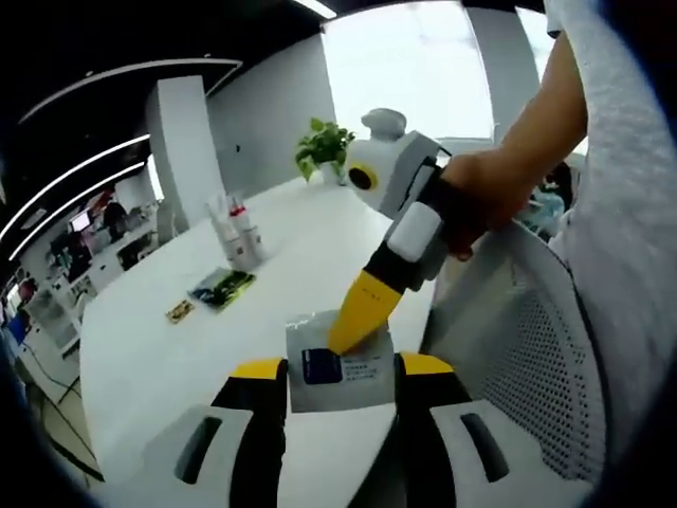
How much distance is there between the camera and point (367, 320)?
11.7 centimetres

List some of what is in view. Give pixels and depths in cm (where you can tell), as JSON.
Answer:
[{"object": "flat white sachet", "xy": [349, 370], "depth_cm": 11.0}, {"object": "potted plant", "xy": [324, 148], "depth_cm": 106.7}, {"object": "white mesh chair", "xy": [529, 349]}, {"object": "small yellow packet", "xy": [180, 311], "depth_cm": 36.5}, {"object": "white table", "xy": [180, 360], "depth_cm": 25.3}, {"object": "green packet", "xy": [222, 286], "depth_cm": 41.7}]

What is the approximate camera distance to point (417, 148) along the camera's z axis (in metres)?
0.151

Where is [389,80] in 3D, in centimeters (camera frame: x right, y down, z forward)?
(50.8, -185.3, 184.2)

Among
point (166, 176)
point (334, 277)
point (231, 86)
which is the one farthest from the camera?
point (231, 86)

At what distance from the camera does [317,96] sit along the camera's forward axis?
2.226 meters

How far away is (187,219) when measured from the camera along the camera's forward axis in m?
2.315

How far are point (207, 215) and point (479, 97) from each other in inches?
137.75

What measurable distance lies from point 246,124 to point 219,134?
747 millimetres

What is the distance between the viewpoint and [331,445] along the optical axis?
0.150m

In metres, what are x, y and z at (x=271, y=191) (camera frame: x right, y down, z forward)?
(-0.464, -0.412, 1.378)

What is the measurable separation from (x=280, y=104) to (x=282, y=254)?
2859 millimetres

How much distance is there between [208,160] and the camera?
2420mm

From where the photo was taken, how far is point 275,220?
765mm

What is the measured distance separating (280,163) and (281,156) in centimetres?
11.2

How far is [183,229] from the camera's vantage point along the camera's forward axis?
2422 millimetres

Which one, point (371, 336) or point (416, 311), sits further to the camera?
point (416, 311)

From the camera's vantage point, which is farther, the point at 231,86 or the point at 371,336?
the point at 231,86
